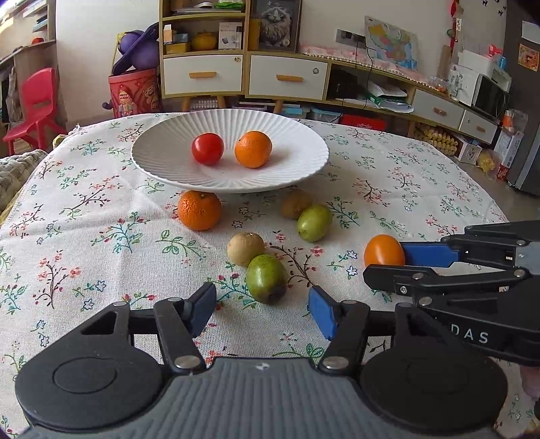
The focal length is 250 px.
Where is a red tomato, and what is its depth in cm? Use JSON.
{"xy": [207, 147], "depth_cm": 25.9}
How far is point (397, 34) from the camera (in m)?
1.004
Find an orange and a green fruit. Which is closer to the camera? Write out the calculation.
Orange: at (199, 209), depth ~ 19.3 cm
Green fruit: at (267, 275), depth ~ 15.5 cm
Compare the depths: 15.5 < 19.3
Closer to the camera: green fruit
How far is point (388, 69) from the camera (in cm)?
99.9
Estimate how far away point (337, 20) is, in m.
0.976
